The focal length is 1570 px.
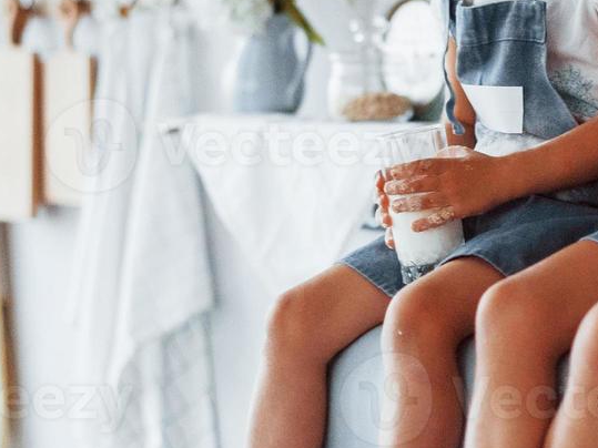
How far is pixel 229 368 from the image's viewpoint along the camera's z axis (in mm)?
2139

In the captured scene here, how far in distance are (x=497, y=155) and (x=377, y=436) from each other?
26cm

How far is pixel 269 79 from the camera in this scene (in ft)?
6.20

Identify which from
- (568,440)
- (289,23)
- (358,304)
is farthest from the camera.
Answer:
(289,23)

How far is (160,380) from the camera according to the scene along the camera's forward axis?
6.81 feet

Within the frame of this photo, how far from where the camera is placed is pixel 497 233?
3.95ft

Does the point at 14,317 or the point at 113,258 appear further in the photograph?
the point at 14,317

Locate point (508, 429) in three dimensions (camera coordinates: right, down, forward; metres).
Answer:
(0.14, 0.14, 1.03)

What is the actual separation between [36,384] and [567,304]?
1637mm

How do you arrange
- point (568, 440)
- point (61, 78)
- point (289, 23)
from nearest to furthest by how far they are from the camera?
1. point (568, 440)
2. point (289, 23)
3. point (61, 78)

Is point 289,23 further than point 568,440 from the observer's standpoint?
Yes

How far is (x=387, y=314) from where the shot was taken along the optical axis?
117 centimetres

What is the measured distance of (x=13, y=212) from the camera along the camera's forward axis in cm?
250

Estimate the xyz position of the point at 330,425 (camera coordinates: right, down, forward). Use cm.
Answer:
(3, 16, 126)

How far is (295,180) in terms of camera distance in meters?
1.76

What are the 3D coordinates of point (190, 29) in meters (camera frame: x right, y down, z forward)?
(-0.15, -0.27, 2.18)

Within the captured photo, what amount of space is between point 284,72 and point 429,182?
701 mm

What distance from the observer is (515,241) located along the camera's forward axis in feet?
3.89

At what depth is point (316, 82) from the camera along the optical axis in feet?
6.61

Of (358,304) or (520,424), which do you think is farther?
(358,304)

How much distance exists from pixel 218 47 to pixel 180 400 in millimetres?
478

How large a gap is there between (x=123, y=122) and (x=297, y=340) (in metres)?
1.01

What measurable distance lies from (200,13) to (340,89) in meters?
0.46
